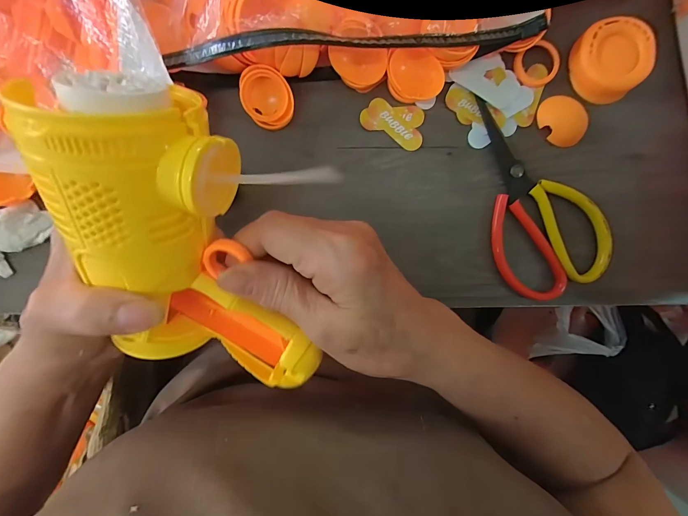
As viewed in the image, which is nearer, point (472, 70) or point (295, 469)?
point (295, 469)

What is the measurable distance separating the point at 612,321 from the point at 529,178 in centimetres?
30.7

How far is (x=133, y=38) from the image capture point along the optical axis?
0.676ft

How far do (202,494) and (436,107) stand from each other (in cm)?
29.2

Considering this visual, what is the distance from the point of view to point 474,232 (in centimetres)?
26.9

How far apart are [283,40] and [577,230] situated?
0.899 feet

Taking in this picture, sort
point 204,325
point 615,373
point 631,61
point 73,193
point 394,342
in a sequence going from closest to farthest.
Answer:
point 73,193 < point 394,342 < point 204,325 < point 631,61 < point 615,373

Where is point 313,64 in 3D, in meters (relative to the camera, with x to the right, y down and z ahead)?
(-0.022, -0.145, 0.244)

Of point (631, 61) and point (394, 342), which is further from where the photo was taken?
point (631, 61)

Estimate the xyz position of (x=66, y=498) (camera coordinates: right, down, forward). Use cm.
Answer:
(-12.5, 10.9, 14.7)

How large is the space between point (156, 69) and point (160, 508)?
24.7cm

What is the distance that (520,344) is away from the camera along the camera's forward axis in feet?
1.41

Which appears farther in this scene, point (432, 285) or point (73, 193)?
point (432, 285)

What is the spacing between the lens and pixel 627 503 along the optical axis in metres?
0.19

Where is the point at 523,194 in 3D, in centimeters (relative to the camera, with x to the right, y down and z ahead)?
(14.7, -5.2, 26.7)

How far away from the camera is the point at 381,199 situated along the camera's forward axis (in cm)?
26.8

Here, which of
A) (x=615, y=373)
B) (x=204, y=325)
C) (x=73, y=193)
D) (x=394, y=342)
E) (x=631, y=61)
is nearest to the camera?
(x=73, y=193)

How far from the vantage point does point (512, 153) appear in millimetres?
263

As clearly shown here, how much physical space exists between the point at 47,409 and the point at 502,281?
324 mm

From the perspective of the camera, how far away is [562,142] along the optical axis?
267mm

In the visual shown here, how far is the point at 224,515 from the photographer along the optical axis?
0.440 feet

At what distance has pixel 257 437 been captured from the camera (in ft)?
0.54

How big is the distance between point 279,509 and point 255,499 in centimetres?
1.1
